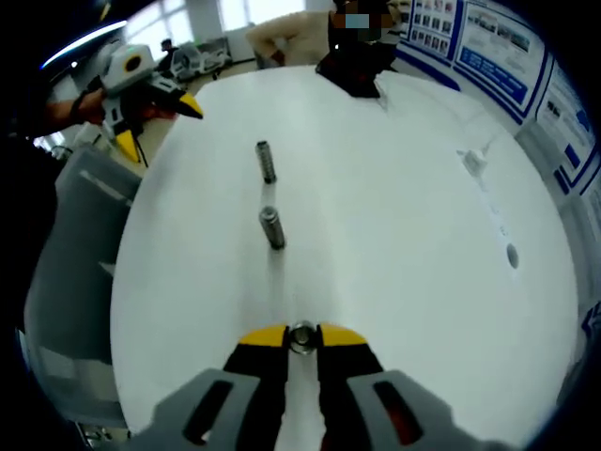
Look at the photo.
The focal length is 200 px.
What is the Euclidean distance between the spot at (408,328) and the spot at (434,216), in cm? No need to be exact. 14 cm
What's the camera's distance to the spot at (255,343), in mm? 79 mm
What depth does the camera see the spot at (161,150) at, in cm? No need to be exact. 29 cm
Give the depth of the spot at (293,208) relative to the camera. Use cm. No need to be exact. 21 cm
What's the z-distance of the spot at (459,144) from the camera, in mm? 283 mm
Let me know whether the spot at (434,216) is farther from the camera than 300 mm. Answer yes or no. no
